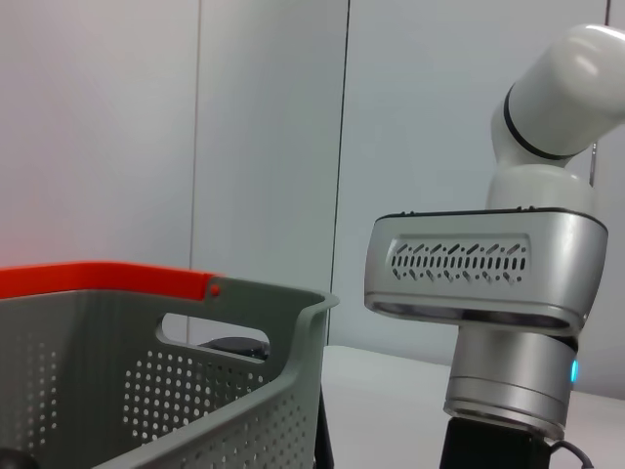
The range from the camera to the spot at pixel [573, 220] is 0.299 metres.
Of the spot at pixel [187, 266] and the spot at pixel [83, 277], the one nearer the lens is the spot at pixel [83, 277].
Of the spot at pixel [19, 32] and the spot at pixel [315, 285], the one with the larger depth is the spot at pixel [315, 285].
